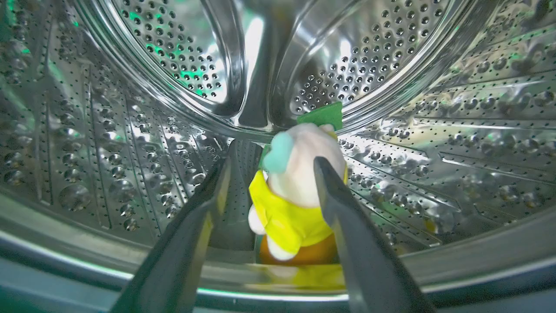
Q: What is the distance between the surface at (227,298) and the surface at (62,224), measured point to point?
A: 11.0cm
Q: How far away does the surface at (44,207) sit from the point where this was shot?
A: 12.3cm
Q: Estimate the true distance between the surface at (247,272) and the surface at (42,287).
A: 11.2cm
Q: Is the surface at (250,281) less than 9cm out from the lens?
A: no
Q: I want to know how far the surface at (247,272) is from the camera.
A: 14.1cm
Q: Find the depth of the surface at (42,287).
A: 10.5cm
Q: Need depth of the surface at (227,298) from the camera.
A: 12.9cm
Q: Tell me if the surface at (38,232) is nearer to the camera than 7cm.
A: no
